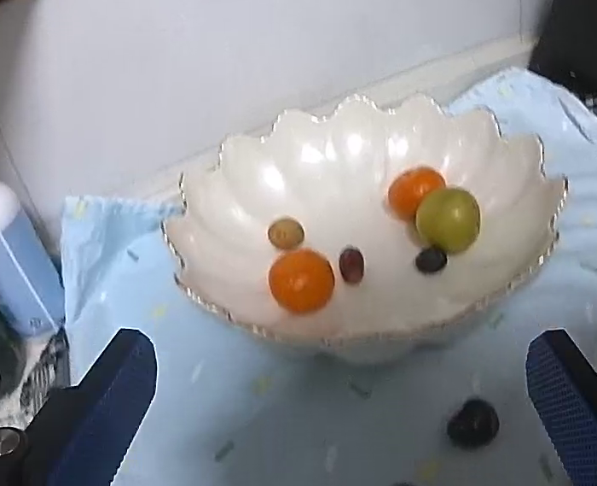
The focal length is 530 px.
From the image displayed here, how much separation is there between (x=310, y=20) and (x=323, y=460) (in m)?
0.37

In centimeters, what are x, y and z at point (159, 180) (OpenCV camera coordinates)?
(-12.4, -5.4, 45.4)

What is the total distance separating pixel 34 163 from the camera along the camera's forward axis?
38.9 centimetres

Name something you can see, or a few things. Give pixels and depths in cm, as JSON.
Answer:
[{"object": "green fruit", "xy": [446, 217], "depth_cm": 35.9}, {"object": "white scalloped bowl", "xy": [518, 175], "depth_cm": 37.7}, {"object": "pump bottle", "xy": [2, 235], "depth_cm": 32.9}]

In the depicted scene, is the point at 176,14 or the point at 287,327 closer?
the point at 287,327

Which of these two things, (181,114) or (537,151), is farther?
(181,114)

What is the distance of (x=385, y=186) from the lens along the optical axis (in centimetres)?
45.7

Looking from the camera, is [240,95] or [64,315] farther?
[240,95]

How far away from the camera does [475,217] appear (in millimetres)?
361

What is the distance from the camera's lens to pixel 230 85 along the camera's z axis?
446 mm

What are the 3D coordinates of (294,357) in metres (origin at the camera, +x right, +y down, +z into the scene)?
(-0.003, 0.076, 0.341)

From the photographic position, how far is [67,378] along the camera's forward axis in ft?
1.15

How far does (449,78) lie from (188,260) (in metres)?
0.37

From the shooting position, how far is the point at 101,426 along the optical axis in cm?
8.7

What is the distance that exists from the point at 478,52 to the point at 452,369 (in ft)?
1.38

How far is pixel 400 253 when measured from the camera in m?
0.39

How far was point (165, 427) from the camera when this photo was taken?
31.2cm

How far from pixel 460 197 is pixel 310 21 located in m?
0.22
